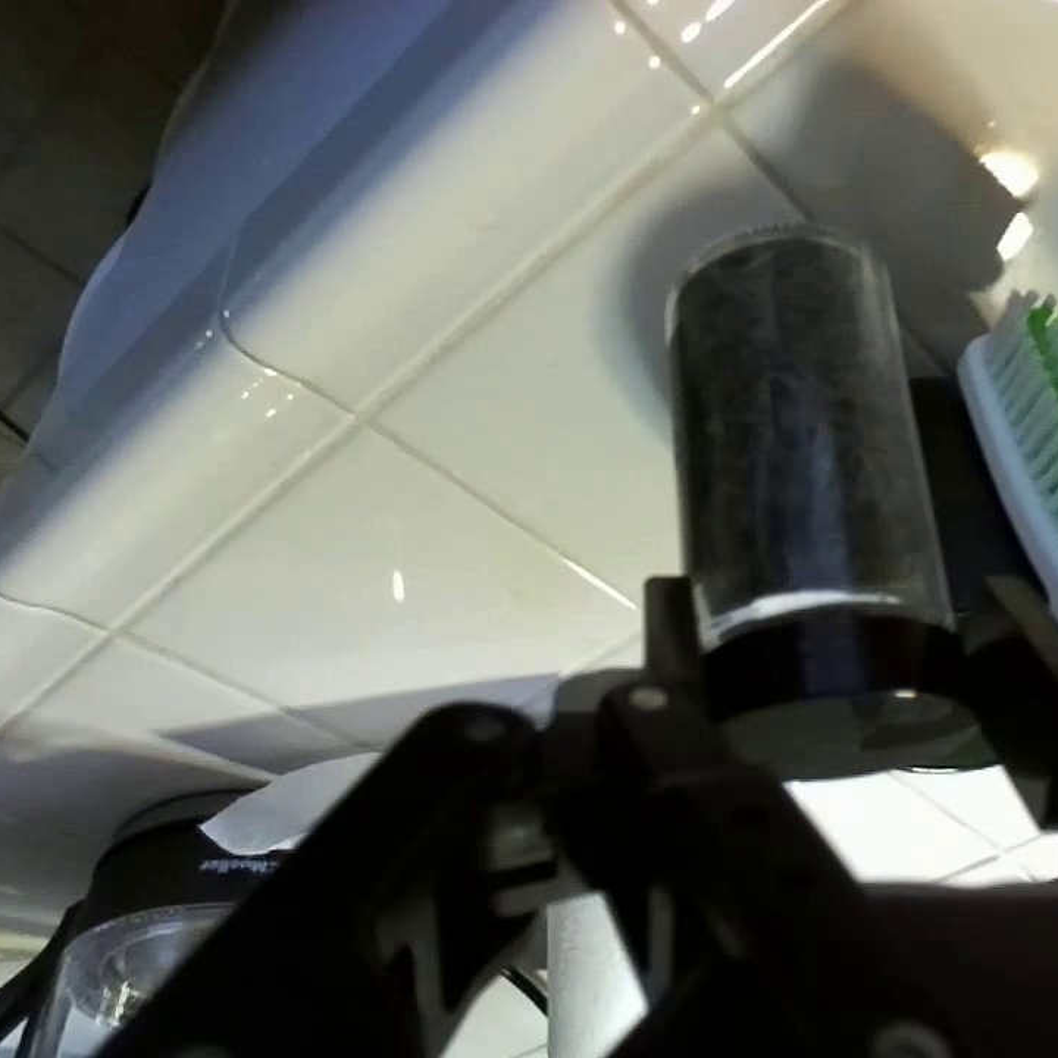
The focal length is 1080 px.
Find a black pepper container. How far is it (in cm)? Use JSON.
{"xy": [808, 519], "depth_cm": 16.9}
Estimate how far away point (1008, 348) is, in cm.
29.9
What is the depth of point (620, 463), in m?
0.387
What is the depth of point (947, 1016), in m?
0.073
